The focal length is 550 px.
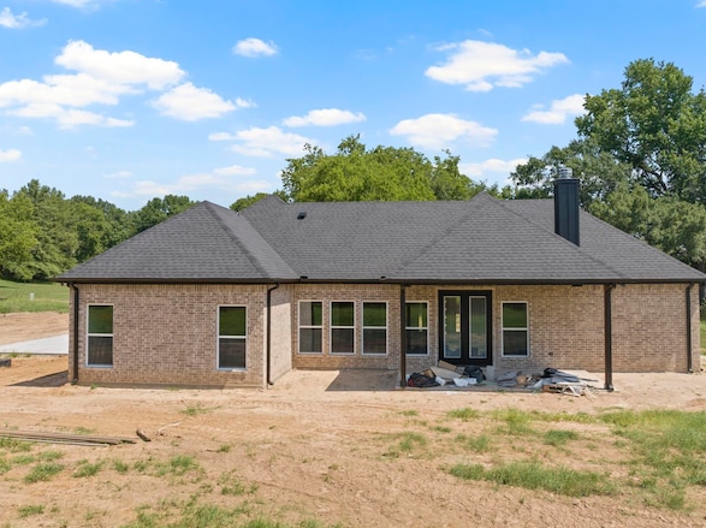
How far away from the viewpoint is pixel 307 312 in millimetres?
18011

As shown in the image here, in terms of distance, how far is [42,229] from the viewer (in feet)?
262

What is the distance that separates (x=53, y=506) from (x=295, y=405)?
6.29 metres

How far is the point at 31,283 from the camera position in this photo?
78.3m

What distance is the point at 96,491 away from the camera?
766 centimetres

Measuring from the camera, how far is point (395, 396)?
13.9 metres

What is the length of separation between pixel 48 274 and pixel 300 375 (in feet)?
237

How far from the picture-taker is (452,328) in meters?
17.0

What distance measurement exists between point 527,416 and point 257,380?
23.4 ft

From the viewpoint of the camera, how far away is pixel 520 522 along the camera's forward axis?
657 cm

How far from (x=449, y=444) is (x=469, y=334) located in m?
7.50

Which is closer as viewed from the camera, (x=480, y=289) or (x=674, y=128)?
(x=480, y=289)

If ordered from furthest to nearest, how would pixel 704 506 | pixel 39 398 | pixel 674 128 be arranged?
pixel 674 128 → pixel 39 398 → pixel 704 506

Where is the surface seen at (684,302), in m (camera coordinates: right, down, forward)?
(10.56, 1.23, 17.21)

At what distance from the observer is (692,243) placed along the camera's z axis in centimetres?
3547

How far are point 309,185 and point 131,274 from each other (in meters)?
25.2

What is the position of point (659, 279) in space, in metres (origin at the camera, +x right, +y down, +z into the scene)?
(9.67, 0.49, 17.07)

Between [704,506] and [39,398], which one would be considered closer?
[704,506]

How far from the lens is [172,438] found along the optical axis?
10.2m

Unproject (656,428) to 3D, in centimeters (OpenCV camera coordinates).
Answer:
(588, 320, 1053)

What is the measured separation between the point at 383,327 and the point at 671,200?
33224 mm

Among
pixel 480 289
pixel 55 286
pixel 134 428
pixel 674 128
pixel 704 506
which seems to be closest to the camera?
pixel 704 506

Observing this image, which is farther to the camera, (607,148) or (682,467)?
(607,148)
